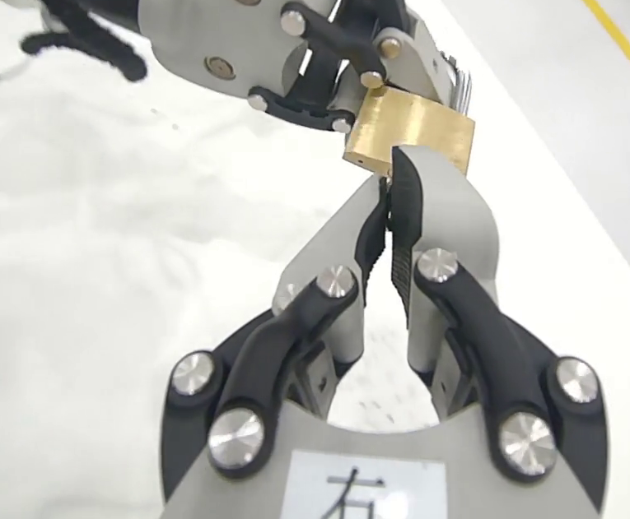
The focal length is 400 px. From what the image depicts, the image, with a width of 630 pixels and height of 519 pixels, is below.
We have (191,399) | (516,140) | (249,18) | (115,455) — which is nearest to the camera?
(191,399)

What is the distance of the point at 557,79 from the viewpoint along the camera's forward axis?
131.9 centimetres

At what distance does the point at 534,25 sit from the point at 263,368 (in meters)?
1.856

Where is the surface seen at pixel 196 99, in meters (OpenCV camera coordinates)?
(-0.109, -0.146, 0.352)

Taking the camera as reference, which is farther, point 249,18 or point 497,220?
point 497,220

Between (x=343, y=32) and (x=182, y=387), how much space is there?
106 mm

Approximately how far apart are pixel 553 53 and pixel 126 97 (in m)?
1.667

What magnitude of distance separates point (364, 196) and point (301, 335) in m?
0.046

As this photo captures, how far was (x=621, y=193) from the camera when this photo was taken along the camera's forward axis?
4.140 feet

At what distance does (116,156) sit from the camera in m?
0.337

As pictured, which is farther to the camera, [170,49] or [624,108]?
[624,108]

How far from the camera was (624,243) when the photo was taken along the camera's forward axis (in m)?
1.219

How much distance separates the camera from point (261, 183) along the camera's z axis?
0.348 meters

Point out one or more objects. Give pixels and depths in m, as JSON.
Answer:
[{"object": "brass padlock", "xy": [413, 131], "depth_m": 0.135}]

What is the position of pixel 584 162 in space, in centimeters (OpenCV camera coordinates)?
(98.5, -33.6, 126.2)

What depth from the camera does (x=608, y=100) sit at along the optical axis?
1.345 metres

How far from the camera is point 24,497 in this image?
301 mm

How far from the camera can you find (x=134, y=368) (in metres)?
0.319
